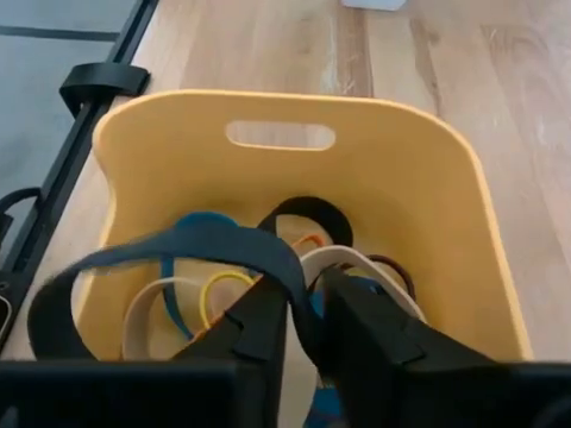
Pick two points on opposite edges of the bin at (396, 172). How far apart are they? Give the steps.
Actual span ≈ 14.9 cm
Opposite edges: (95, 129), (501, 246)
Apparent span = √((501 - 95)² + (246 - 129)²) = 423 px
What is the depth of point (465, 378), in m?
0.04
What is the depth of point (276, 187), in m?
0.20
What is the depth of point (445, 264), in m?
0.14
